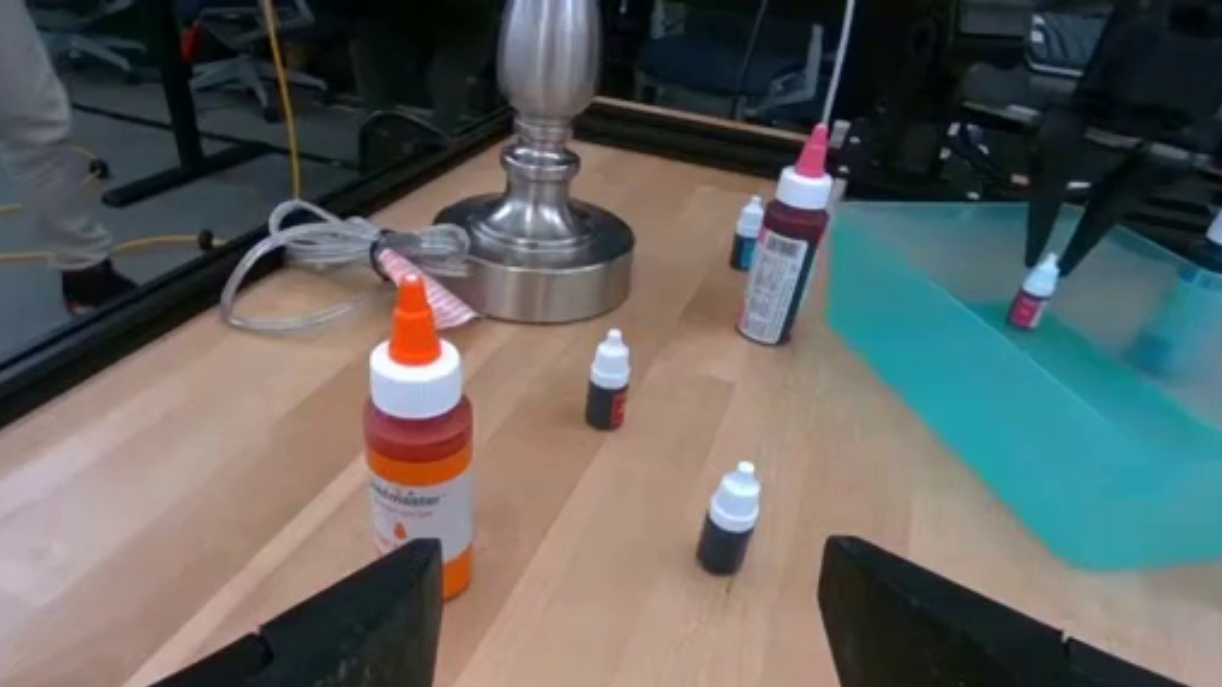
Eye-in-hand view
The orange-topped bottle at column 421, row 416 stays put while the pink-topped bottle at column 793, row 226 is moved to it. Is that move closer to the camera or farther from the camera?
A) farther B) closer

B

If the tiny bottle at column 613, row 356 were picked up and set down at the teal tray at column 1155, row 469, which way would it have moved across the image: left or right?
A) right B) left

A

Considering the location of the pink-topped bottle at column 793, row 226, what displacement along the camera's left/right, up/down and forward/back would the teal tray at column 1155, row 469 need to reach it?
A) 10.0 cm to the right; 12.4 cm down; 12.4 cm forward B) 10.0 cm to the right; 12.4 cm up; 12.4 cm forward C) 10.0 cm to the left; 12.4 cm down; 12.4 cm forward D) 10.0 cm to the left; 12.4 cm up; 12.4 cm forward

D

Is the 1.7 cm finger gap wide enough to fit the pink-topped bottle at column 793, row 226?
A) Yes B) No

B

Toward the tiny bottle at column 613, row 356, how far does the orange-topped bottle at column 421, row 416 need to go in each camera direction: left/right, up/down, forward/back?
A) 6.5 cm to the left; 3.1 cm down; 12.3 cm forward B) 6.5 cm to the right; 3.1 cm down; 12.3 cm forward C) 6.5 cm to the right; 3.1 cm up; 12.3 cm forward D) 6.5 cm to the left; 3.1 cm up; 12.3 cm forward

C

